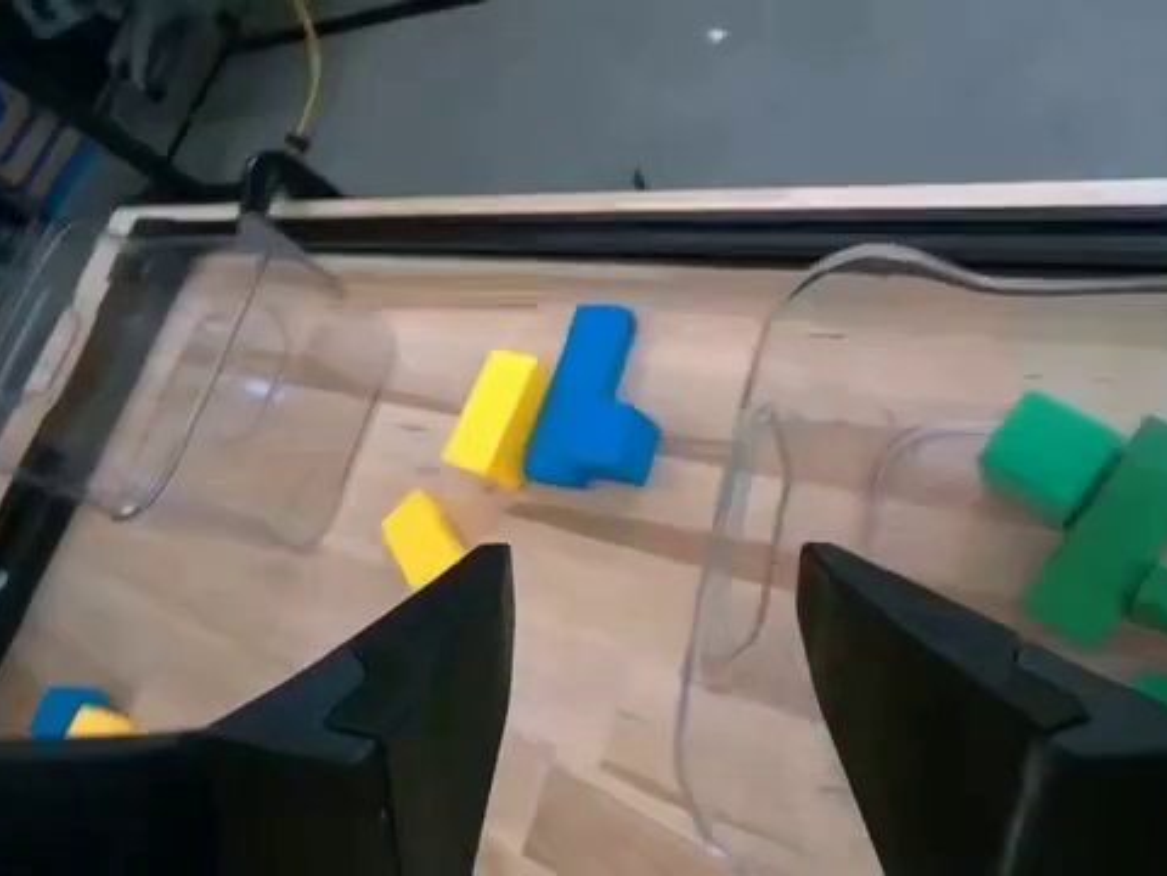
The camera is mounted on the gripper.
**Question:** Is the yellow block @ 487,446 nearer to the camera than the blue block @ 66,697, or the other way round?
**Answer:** The yellow block is closest.

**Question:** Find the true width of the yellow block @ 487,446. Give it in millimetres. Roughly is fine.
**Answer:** Maybe 35 mm.

